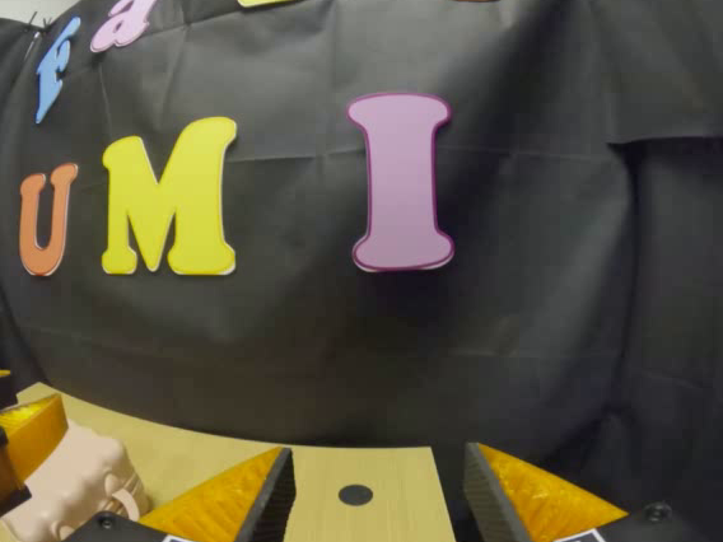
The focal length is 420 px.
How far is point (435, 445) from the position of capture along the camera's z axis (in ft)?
2.440

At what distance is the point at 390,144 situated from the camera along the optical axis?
68.6 cm

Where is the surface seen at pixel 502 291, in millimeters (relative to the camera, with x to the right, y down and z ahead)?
(250, 39, 710)

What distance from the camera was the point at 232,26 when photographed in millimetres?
687

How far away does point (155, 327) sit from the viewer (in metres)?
0.746

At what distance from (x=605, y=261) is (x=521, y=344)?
24.1 cm

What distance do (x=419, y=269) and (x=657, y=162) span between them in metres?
0.516

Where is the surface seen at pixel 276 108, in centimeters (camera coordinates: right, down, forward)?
(-15.3, -33.6, 69.5)

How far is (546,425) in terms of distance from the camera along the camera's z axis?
0.730 metres

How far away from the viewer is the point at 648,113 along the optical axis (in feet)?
1.897

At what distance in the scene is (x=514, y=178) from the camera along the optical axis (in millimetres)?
693

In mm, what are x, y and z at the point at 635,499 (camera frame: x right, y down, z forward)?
(574, 526, 597)

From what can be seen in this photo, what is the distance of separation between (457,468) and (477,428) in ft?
0.379

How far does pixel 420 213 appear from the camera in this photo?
69.4 cm

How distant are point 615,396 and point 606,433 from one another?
0.321ft

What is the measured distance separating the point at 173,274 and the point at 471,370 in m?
0.596

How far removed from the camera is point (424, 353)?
72.6 centimetres

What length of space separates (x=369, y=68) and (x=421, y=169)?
0.242m
